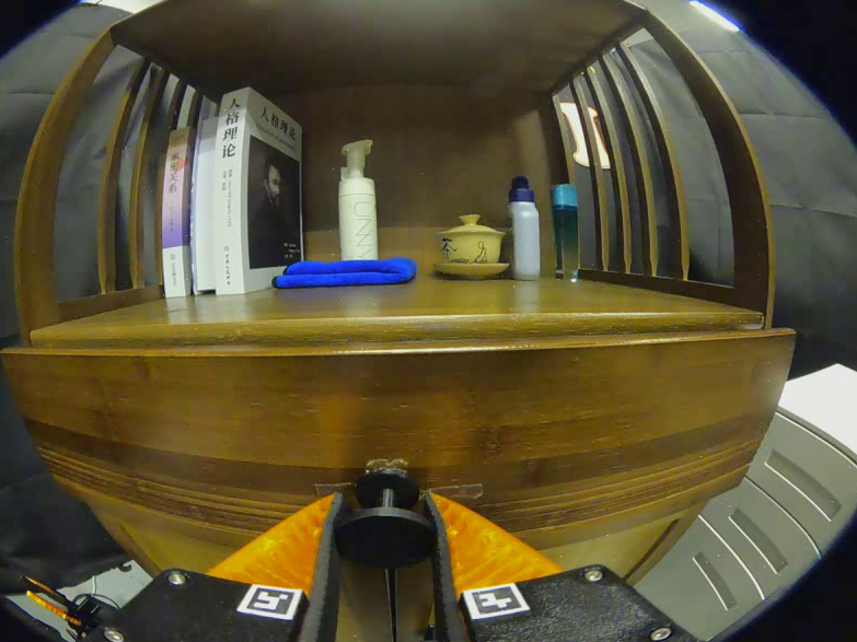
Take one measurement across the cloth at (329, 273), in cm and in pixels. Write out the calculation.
Physical span: about 13.5 cm
Opposite edges: (282, 275), (414, 270)
Span in the image = sqrt((414 - 282)^2 + (275 - 270)^2) = 132 px
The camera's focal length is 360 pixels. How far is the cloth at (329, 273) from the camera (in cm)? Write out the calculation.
Distance from the camera = focal length * physical span / span in the image = 360 * 13.5 / 132 = 36.8 cm
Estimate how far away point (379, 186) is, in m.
0.464
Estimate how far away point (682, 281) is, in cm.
23.0
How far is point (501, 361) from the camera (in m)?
0.139
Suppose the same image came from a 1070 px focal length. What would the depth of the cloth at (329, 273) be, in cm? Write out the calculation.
Distance from the camera = focal length * physical span / span in the image = 1070 * 13.5 / 132 = 109.4 cm
